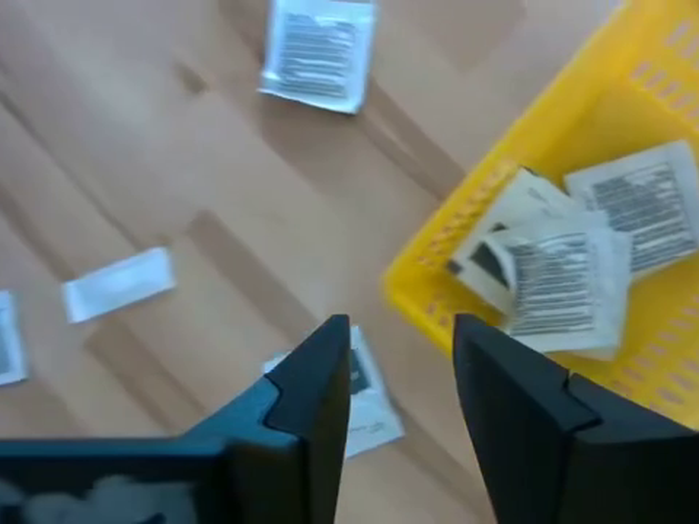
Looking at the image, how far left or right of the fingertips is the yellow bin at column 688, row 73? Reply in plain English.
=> Roughly 115 mm to the right.
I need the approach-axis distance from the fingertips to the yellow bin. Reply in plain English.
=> About 103 mm, forward only.
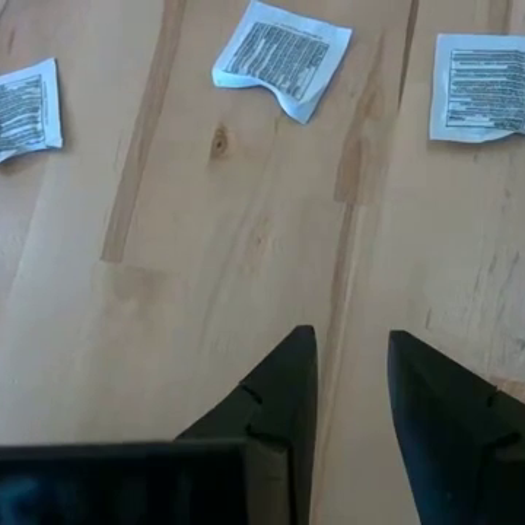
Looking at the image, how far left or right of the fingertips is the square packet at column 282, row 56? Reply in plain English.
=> Roughly 26 mm to the left.
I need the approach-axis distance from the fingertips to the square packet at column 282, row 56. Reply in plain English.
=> About 158 mm, forward only.
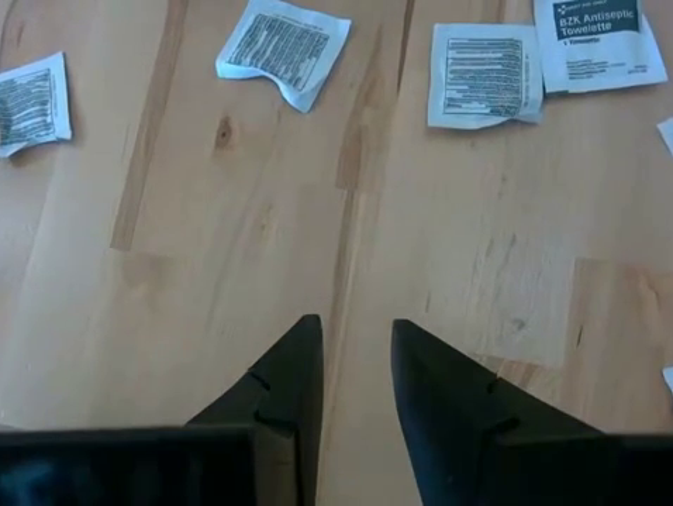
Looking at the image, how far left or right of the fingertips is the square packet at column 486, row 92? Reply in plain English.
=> Roughly 67 mm to the right.
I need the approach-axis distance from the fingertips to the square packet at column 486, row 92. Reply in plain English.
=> About 128 mm, forward only.
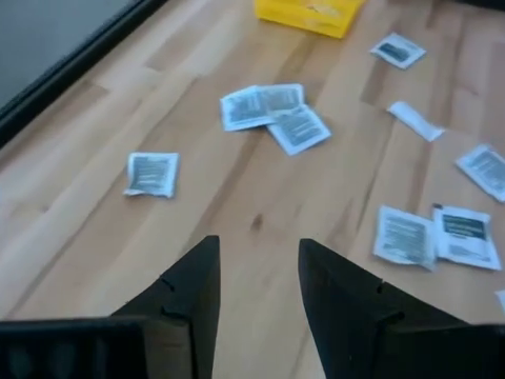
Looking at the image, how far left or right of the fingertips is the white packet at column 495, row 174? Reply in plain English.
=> Roughly 249 mm to the right.
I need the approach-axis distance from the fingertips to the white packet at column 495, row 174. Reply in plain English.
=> About 225 mm, forward only.
